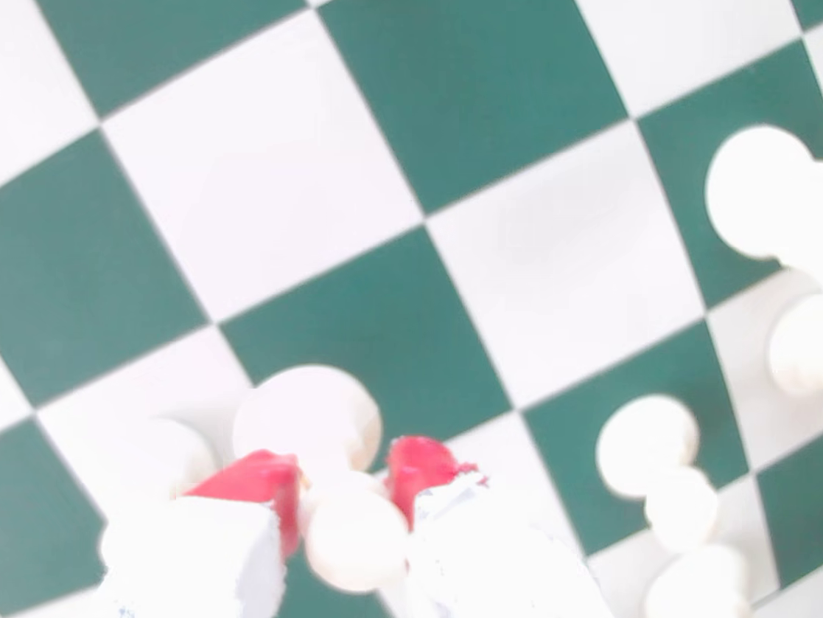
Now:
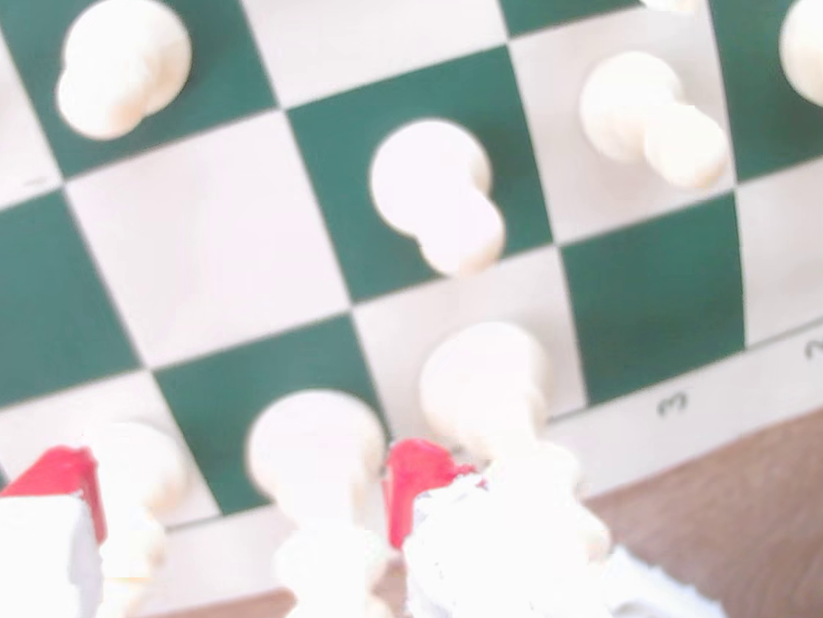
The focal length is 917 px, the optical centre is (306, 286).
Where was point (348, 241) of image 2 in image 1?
[580, 509]
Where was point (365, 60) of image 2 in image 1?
[585, 358]
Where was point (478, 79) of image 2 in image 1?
[681, 351]
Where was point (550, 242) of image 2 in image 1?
[747, 472]
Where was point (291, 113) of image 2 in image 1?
[524, 415]
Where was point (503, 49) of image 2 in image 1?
[702, 322]
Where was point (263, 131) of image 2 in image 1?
[501, 434]
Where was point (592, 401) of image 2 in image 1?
[783, 585]
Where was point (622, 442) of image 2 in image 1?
[808, 609]
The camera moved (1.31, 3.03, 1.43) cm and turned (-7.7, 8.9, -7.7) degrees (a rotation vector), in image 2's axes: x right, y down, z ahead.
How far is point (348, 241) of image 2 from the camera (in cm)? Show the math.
Same point in image 1: (580, 509)
Lens distortion: too large to triangulate
Depth ≈ 14.5 cm
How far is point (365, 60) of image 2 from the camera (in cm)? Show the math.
Same point in image 1: (585, 358)
Lens distortion: too large to triangulate
Depth ≈ 13.2 cm
